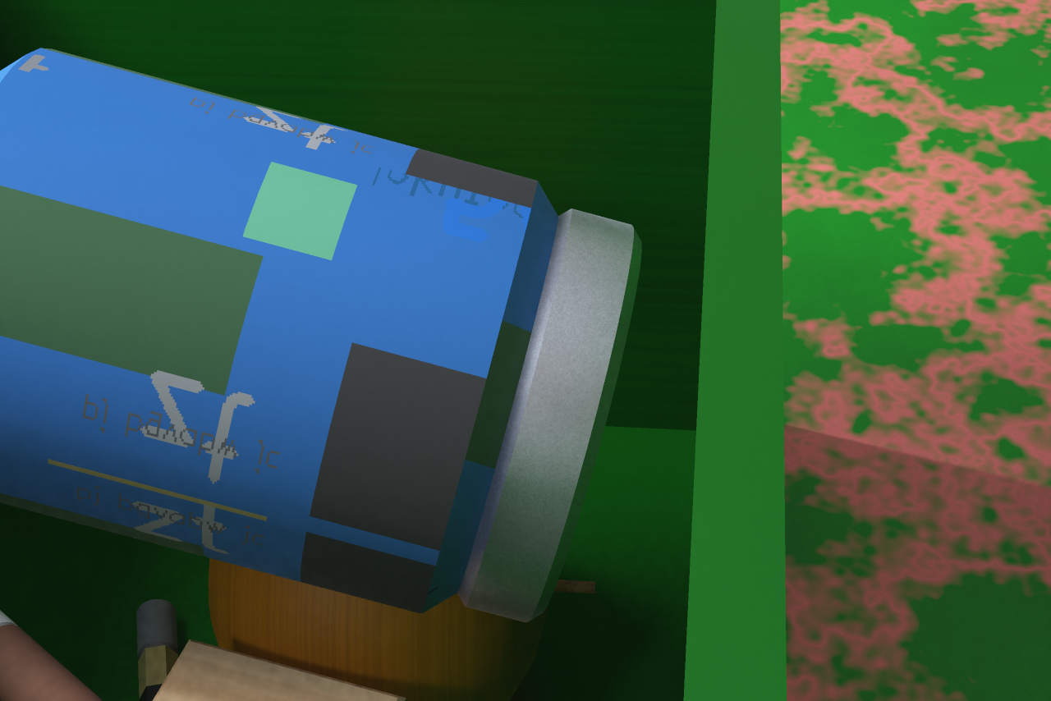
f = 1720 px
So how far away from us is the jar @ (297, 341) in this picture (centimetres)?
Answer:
26.5cm
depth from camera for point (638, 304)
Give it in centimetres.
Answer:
43.0cm
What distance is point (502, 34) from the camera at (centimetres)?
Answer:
38.4cm
